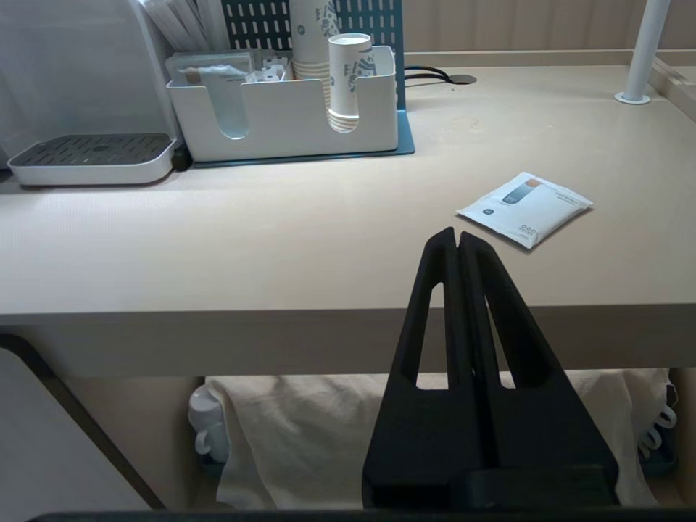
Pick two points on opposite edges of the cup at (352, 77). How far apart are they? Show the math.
Actual size ≈ 9.9 cm
Opposite edges: (351, 33), (353, 116)
Size in pixels = √((353 - 351)² + (116 - 33)²) = 83 px
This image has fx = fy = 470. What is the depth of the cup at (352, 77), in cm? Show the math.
Distance from the camera = focal length · actual size / size in pixels = 470 · 9.9 / 83 = 56.1 cm
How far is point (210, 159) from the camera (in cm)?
62.8
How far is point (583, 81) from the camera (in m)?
0.86
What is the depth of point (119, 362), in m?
0.47
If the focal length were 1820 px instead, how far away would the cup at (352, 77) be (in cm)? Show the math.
Distance from the camera = focal length · actual size / size in pixels = 1820 · 9.9 / 83 = 217.1 cm
